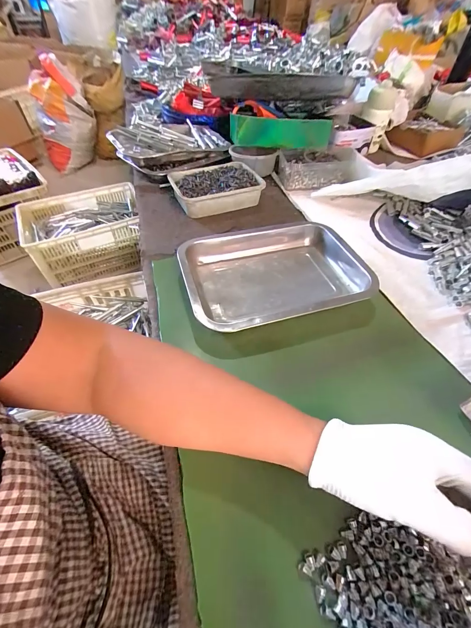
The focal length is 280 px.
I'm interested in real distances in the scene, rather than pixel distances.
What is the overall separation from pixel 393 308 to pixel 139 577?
478 mm

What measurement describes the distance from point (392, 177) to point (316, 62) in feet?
2.138

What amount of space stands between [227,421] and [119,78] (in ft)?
6.913

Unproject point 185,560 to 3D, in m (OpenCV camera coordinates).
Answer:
(-0.040, 0.201, 0.228)

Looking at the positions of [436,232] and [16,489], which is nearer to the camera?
[16,489]

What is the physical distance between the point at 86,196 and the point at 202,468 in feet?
4.169

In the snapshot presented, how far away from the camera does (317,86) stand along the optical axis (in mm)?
541

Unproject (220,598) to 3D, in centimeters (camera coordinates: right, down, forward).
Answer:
(-1.2, 21.7, 21.4)

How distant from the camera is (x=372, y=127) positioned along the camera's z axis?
64.4 cm

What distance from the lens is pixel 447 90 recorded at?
83.2 cm

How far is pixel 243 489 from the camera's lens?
255 mm

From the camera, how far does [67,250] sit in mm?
1027

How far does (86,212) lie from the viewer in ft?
3.848

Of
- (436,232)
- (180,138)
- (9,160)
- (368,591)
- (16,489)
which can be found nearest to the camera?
(16,489)

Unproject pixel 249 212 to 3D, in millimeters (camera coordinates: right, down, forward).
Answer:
(30, -213, 588)

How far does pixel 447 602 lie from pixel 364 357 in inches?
8.41

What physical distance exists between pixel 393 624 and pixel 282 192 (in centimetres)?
64.8

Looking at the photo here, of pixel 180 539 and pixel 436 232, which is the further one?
pixel 436 232

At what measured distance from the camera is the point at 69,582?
282mm

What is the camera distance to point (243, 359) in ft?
1.128

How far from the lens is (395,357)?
348 millimetres

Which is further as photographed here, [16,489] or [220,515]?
[220,515]

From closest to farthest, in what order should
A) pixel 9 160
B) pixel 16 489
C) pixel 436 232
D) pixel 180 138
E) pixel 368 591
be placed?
pixel 16 489 < pixel 368 591 < pixel 436 232 < pixel 180 138 < pixel 9 160
